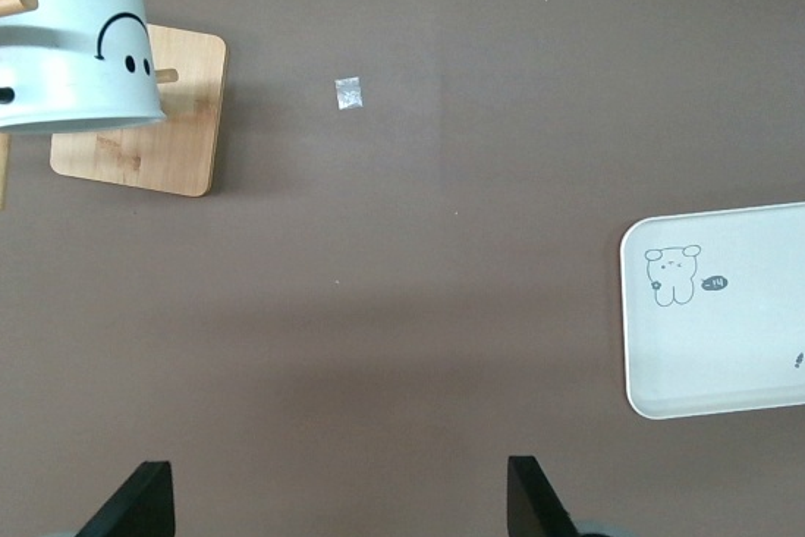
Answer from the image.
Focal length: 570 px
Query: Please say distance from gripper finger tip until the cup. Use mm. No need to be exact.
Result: 253 millimetres
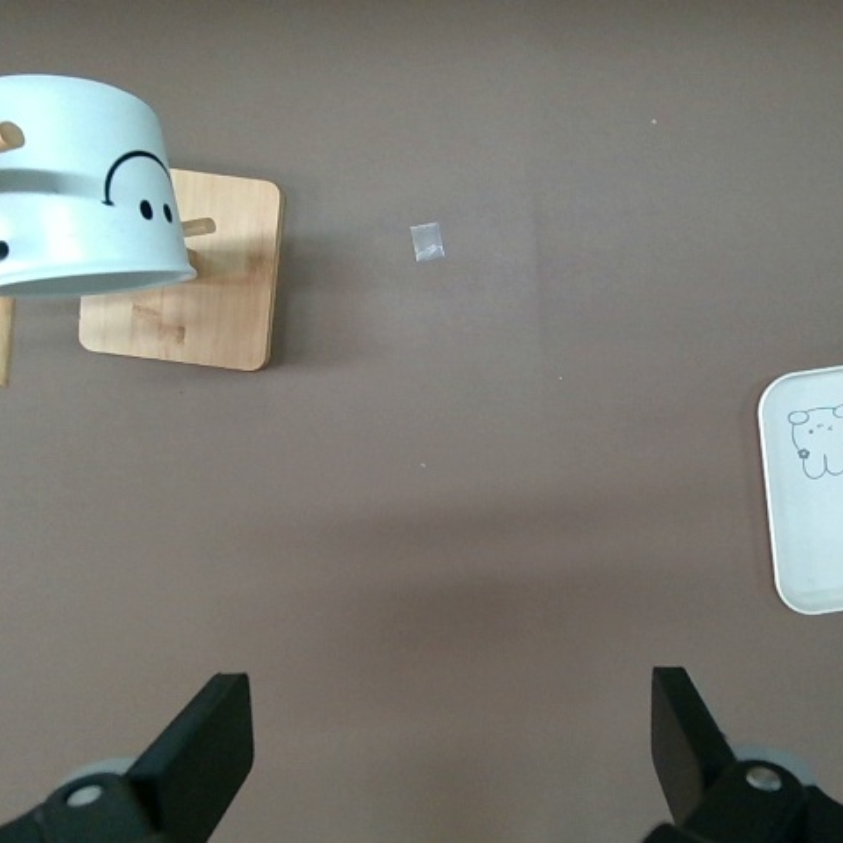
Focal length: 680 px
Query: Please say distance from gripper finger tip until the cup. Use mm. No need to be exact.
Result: 274 millimetres
